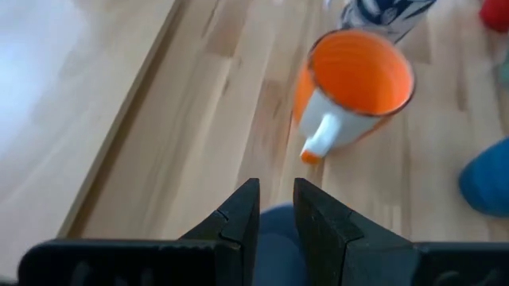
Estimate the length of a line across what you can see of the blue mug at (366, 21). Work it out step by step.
Physical span ≈ 8.3 cm
Endpoints: (339, 21), (417, 21)
Span in pixels = 417 − 339 = 78 px
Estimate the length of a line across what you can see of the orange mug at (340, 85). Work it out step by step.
Physical span ≈ 8.4 cm
Endpoints: (315, 43), (368, 132)
Span in pixels = √((368 − 315)² + (132 − 43)²) = 104 px
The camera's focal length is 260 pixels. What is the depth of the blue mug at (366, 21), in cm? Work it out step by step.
Depth = focal length × physical span / span in pixels = 260 × 8.3 / 78 = 27.7 cm
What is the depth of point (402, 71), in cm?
21.4
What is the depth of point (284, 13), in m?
0.36
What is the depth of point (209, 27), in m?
0.34
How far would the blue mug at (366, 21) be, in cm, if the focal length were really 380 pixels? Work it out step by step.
Depth = focal length × physical span / span in pixels = 380 × 8.3 / 78 = 40.4 cm
